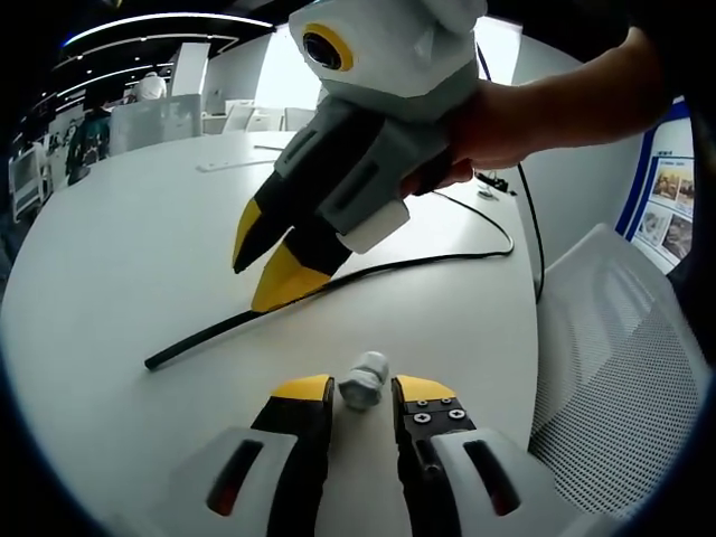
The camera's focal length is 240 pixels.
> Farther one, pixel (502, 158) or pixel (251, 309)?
Pixel (251, 309)
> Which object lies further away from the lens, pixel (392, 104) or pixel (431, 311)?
Pixel (431, 311)
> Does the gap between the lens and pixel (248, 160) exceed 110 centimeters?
No
